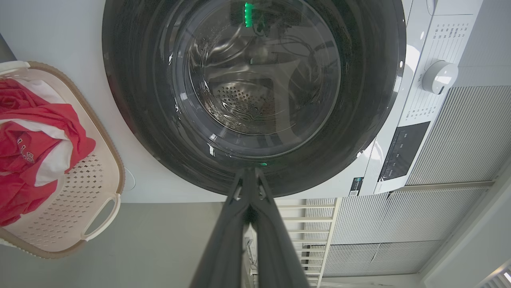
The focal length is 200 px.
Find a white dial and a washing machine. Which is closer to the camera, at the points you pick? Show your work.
White dial: pixel (440, 76), depth: about 31.9 cm
Washing machine: pixel (290, 87), depth: about 37.1 cm
Compare the depths: 31.9 < 37.1
Answer: white dial
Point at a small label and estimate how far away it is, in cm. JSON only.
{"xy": [357, 180], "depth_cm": 46.0}
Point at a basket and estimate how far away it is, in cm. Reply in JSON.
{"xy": [46, 233], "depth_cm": 32.8}
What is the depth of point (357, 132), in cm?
35.4
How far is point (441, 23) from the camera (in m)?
0.287
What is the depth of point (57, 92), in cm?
34.2
